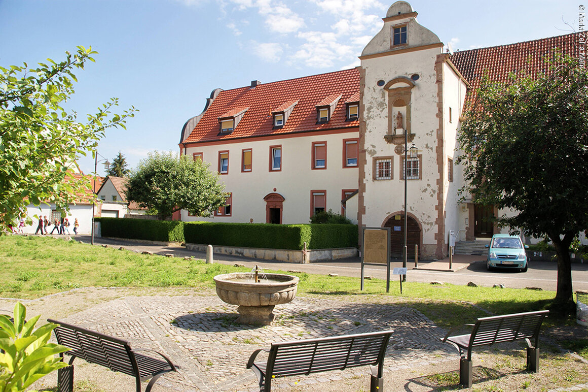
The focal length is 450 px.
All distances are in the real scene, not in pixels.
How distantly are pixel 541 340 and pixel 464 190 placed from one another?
4.83m

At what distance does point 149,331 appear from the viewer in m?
7.77

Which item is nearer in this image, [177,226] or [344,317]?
[344,317]

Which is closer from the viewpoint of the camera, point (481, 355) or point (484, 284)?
point (481, 355)

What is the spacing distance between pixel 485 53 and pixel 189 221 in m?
26.0

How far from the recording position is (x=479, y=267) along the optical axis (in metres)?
22.6

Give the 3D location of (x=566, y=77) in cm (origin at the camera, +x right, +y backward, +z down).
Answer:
(587, -971, -254)

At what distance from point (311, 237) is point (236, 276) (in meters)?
15.5

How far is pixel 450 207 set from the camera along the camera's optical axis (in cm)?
2772

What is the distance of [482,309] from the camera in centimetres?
1050

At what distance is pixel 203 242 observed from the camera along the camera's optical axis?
97.5 ft

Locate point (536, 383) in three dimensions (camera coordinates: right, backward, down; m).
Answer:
(3.15, -5.88, 2.44)

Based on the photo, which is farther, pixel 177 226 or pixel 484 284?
pixel 177 226

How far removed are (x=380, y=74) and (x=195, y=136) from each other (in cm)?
1859

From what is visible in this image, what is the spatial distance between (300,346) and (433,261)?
22.4 m

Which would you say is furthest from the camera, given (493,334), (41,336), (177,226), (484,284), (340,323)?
(177,226)

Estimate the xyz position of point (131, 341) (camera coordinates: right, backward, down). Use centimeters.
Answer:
(-259, -717, 231)

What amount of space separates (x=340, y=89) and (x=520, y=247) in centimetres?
1963

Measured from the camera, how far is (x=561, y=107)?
9.10 m

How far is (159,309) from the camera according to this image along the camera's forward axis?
958 cm

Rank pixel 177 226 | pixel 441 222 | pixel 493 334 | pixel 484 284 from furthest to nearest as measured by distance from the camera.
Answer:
pixel 177 226 > pixel 441 222 > pixel 484 284 > pixel 493 334

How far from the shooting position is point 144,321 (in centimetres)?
847

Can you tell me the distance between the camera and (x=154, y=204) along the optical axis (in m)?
32.3
